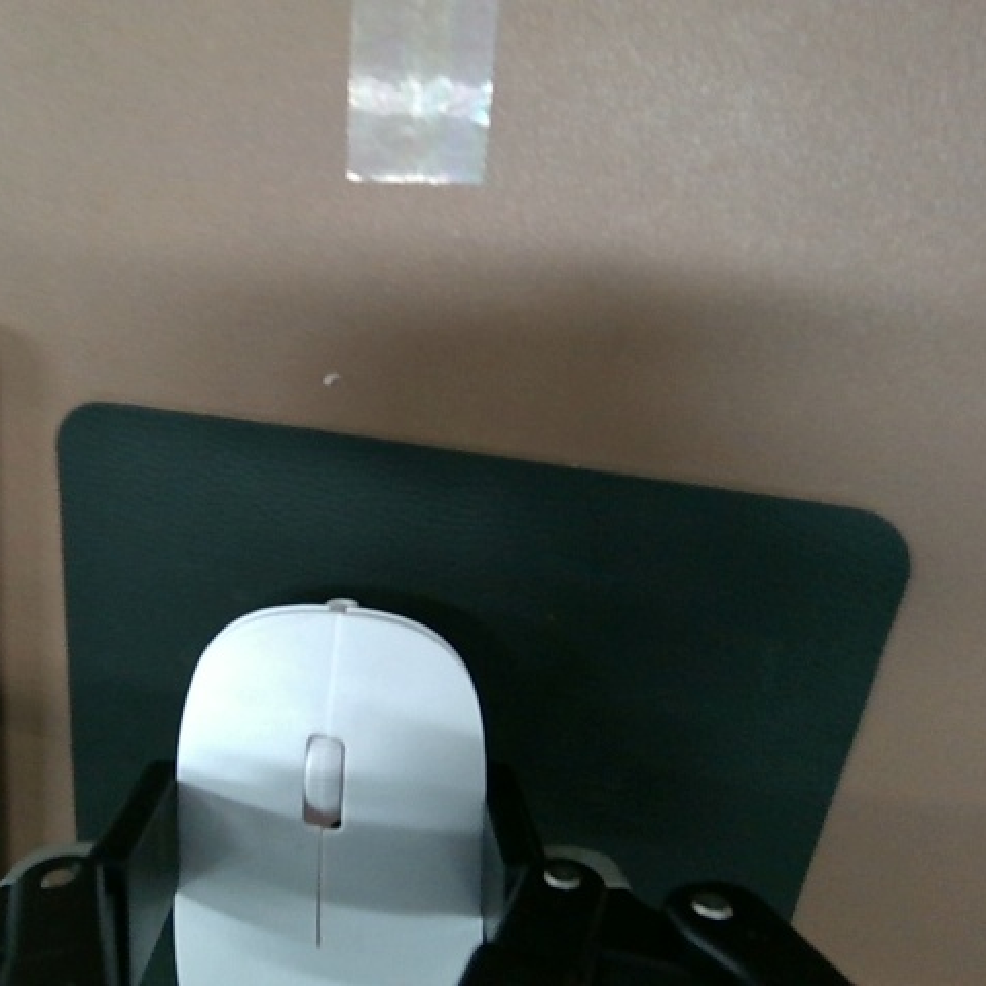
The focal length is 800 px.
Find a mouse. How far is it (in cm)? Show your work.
Location: (327, 791)
Endpoints: (177, 792), (483, 792)
Span in the image = 483 − 177 = 306 px
Real span ≈ 5.7 cm
Distance from the camera = focal length × real span ÷ span in the image = 800 × 5.7 ÷ 306 = 14.9 cm
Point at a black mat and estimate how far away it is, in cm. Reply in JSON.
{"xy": [639, 637], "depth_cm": 15.1}
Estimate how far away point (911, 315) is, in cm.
12.7
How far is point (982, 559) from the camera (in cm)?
13.6
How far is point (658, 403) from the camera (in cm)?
13.9
